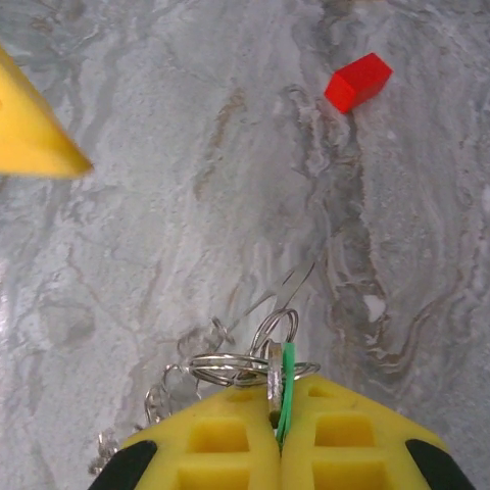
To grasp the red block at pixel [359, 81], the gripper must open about 3.8 cm.
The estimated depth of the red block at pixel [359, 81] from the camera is 37.0 cm.
